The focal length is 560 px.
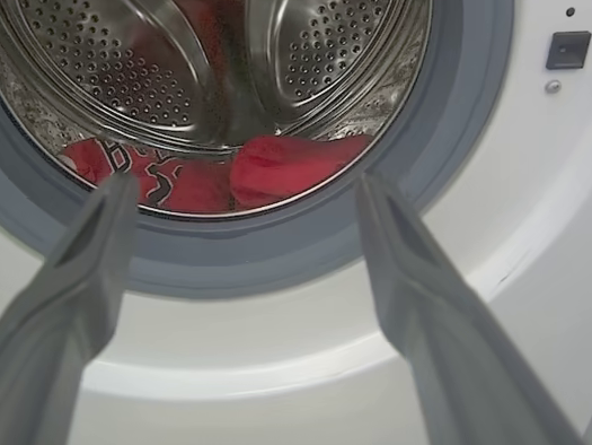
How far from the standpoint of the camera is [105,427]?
1.428 feet

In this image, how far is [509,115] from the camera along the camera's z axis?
0.345 m

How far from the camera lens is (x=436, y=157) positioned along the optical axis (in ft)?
1.164

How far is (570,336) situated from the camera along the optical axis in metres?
0.440

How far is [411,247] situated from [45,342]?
0.179ft

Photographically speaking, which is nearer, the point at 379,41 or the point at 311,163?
the point at 311,163

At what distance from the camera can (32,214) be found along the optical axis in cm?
34.2

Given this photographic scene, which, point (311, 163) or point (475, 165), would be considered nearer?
point (475, 165)

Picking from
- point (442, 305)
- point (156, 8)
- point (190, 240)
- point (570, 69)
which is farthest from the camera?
point (156, 8)

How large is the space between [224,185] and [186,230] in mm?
148

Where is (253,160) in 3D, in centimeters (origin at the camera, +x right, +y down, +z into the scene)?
(-4.2, -5.9, 52.6)

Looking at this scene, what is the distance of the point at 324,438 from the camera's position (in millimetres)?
476

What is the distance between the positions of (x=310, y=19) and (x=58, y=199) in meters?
0.441

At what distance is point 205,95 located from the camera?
732 mm

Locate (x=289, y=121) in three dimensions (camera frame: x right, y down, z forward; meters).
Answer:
(-0.011, -0.140, 0.761)

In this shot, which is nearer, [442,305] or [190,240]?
[442,305]

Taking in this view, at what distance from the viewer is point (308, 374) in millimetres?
436

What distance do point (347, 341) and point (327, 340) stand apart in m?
0.016

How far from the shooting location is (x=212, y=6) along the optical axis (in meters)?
0.664

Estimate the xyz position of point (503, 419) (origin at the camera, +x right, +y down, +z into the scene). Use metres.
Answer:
(0.023, 0.022, 0.065)

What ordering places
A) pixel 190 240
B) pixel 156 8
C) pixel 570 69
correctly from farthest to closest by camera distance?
1. pixel 156 8
2. pixel 190 240
3. pixel 570 69

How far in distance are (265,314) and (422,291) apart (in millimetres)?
345

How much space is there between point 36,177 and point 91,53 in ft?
1.205
